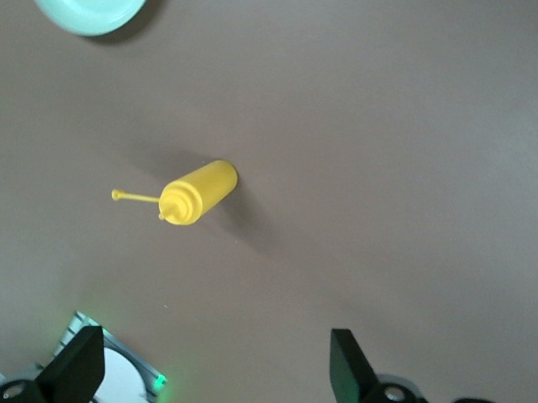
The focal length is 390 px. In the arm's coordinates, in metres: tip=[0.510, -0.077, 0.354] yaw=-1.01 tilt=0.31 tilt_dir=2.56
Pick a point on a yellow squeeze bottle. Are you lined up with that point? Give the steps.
Yellow squeeze bottle: at (187, 199)
Spot straight below the gripper: (311, 177)
Offset right in the image ≈ -0.109 m
Offset up in the image ≈ 0.002 m
Image right, in the arm's axes = (cos(yaw), sin(yaw)) = (cos(-1.01), sin(-1.01)) = (0.532, -0.847)
Image up, in the arm's axes = (-sin(yaw), cos(yaw)) = (0.847, 0.532)
Move = offset right · image right + offset up · image up = -0.109 · (0.532, -0.847) + 0.002 · (0.847, 0.532) = (-0.056, 0.093) m
Goal = tip + move = (0.510, -0.077) + (-0.056, 0.093) = (0.454, 0.016) m
Distance to move = √((-0.056)² + 0.093²) = 0.109 m
Lined up (within 0.02 m)? 0.109 ≥ 0.02, so no
